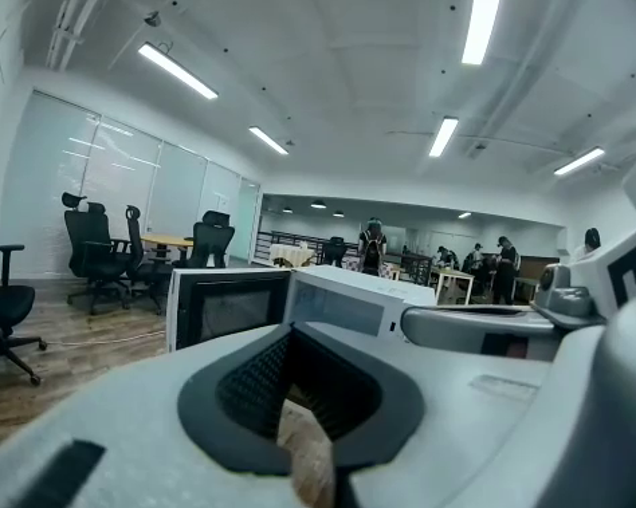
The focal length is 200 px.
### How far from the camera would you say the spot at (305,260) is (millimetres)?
4475 millimetres, roughly.

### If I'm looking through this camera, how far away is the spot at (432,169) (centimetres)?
I'd say 447.4 centimetres.

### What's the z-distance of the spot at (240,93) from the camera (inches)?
The spot at (240,93) sits about 117.3 inches away.

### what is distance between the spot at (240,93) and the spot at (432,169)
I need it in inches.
About 183.7 inches.

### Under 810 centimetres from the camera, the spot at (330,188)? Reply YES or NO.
YES

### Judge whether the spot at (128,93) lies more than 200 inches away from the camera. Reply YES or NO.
NO

